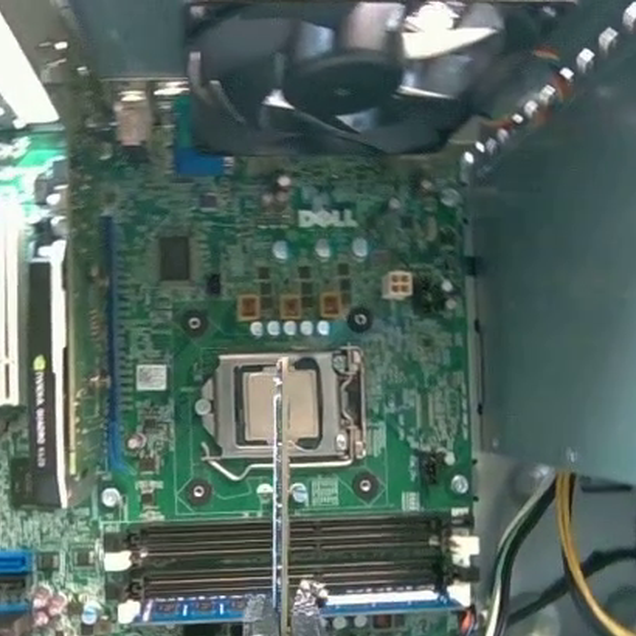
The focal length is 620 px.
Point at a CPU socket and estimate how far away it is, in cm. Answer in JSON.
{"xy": [323, 387], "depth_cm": 27.3}
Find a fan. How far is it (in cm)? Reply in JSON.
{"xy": [360, 78], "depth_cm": 17.5}
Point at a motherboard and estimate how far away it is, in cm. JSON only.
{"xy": [126, 279], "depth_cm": 27.6}
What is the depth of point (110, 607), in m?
0.271
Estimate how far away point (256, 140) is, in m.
0.222
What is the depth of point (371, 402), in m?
0.279
